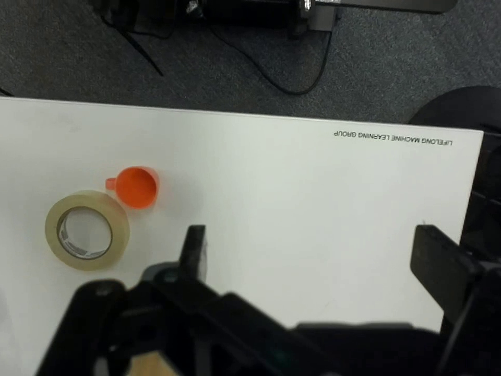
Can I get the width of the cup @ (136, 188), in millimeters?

77 millimeters

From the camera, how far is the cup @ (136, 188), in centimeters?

53.6 centimeters

